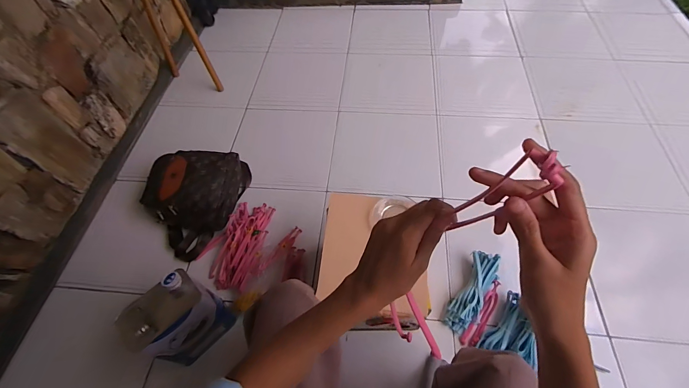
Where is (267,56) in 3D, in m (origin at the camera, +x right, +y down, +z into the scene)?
(-0.348, -0.617, 1.467)

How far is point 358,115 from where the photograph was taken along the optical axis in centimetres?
127.9

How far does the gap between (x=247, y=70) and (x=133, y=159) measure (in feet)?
1.903

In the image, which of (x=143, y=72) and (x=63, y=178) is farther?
(x=143, y=72)

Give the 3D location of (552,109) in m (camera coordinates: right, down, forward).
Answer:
(0.794, -0.320, 1.246)

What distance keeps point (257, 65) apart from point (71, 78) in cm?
66.3

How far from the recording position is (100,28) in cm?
109.0

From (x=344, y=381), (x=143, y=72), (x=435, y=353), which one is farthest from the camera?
(x=143, y=72)

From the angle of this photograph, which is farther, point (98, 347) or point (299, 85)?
point (299, 85)

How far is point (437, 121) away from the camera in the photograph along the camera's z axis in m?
1.256

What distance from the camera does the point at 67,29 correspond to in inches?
38.69

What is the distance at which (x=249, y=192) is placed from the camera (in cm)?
110.8

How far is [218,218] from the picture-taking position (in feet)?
3.276

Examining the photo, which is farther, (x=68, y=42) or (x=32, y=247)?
(x=68, y=42)

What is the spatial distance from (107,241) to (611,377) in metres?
1.473

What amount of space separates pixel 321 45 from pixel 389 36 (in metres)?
0.334

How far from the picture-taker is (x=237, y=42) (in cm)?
150.9

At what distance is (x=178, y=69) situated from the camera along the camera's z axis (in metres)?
1.426

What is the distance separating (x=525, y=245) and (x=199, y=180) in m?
0.921

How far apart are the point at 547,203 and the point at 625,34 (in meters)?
1.806

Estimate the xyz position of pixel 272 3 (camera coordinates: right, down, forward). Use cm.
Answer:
(-37.5, -98.9, 169.4)

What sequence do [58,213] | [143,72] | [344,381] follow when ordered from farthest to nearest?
1. [143,72]
2. [58,213]
3. [344,381]

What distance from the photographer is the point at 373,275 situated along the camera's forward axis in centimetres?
32.6
